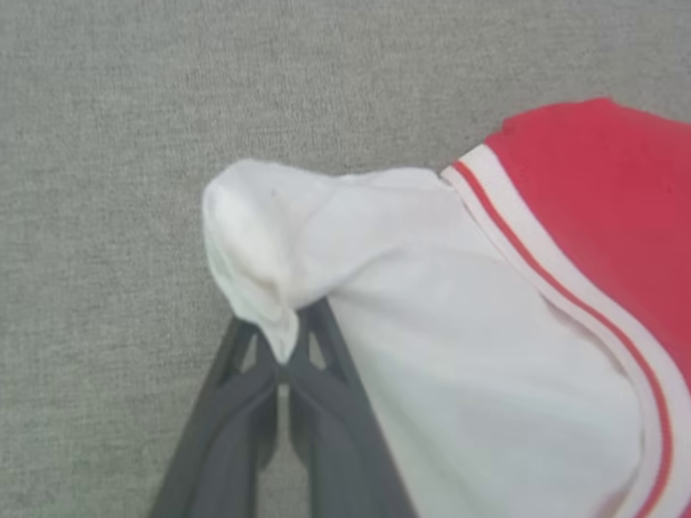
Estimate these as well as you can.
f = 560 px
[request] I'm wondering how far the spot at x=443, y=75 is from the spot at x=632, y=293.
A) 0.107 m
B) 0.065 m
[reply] A) 0.107 m
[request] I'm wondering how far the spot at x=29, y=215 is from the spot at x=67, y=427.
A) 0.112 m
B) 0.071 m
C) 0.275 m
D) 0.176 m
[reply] B) 0.071 m
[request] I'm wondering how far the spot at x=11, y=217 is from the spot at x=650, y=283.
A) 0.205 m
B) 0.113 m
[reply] A) 0.205 m
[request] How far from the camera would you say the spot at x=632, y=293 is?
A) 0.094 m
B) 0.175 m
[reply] B) 0.175 m
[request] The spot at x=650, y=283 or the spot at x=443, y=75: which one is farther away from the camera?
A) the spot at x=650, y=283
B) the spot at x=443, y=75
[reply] B) the spot at x=443, y=75
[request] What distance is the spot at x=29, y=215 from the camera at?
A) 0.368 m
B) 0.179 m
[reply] B) 0.179 m
